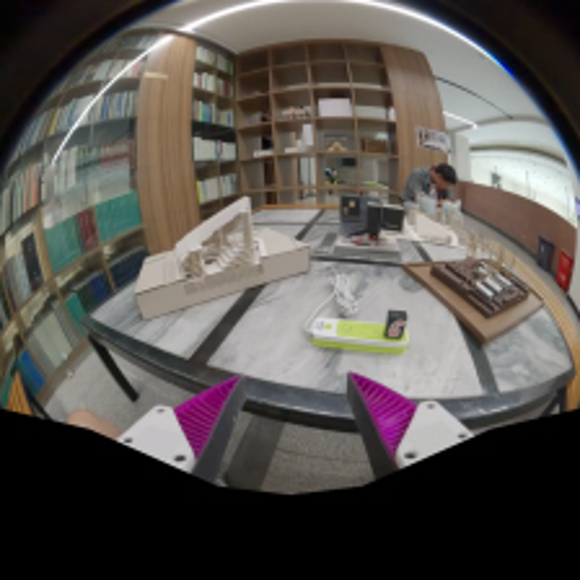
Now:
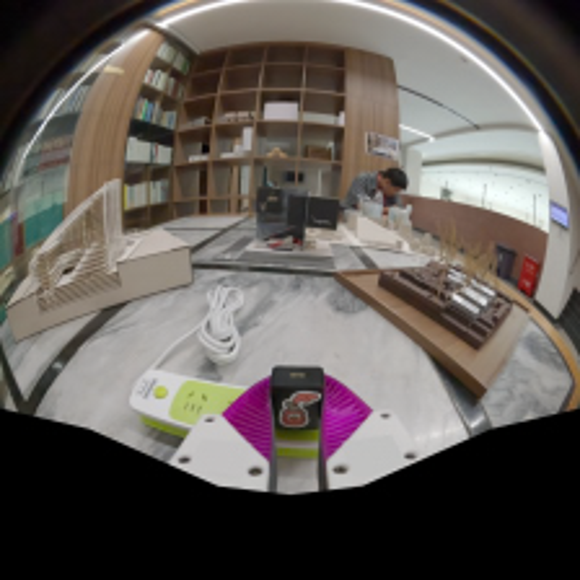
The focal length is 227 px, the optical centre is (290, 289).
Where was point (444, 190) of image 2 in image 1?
[493, 175]
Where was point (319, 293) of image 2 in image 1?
[393, 278]
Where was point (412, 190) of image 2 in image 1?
[465, 176]
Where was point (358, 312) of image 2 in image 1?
[417, 290]
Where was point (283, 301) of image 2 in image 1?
[373, 283]
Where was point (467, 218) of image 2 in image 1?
[514, 207]
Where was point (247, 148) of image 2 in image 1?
[309, 143]
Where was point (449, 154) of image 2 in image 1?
[492, 141]
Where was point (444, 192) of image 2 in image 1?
[493, 178]
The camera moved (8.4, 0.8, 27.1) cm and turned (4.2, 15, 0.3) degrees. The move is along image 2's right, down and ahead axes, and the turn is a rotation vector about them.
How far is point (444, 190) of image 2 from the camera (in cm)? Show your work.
Same point in image 1: (493, 175)
Lens distortion: too large to triangulate
Estimated depth ≈ 549.5 cm
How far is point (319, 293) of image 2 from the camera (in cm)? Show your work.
Same point in image 1: (393, 278)
Lens distortion: too large to triangulate
Estimated depth ≈ 47.1 cm
